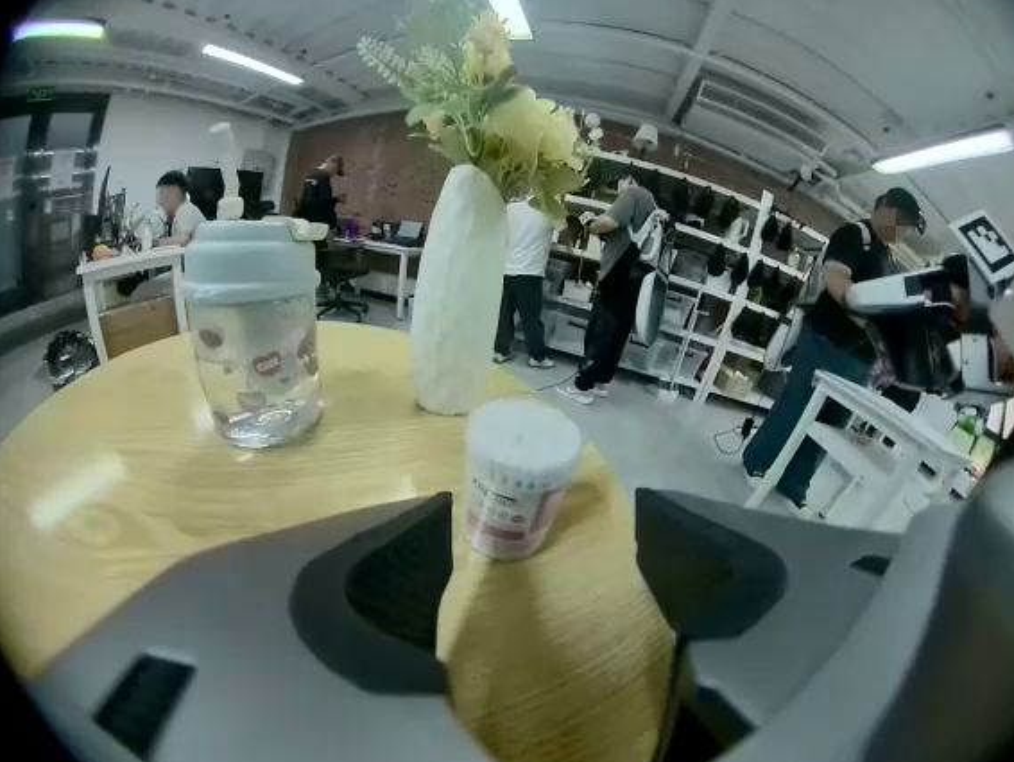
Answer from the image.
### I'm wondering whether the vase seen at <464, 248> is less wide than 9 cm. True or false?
True

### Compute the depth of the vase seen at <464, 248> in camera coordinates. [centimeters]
Approximately 17.5 cm

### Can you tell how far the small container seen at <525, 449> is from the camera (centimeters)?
Approximately 10.8 cm

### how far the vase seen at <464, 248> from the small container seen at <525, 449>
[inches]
Approximately 5.5 in

